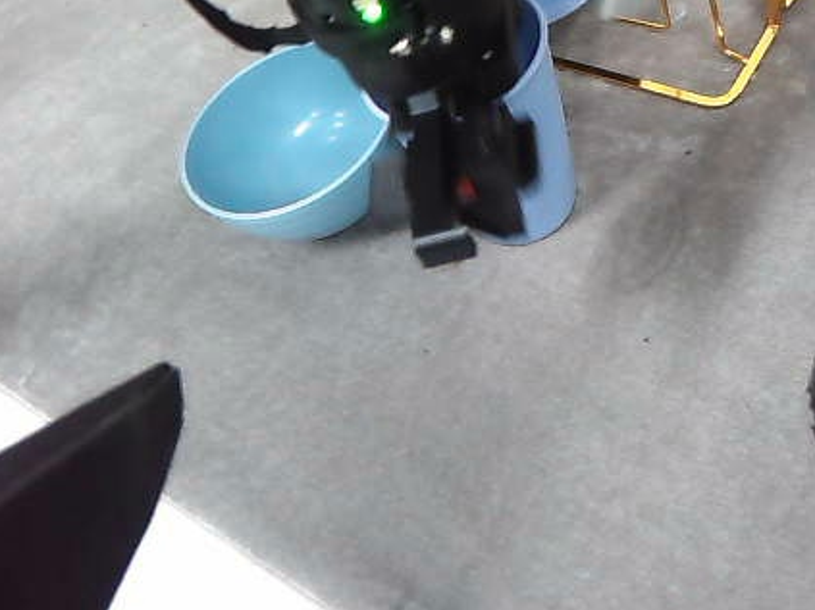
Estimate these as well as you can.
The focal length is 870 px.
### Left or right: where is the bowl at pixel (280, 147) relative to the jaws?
left

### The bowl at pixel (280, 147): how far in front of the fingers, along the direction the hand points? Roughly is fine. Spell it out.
three hundred fifty-nine millimetres

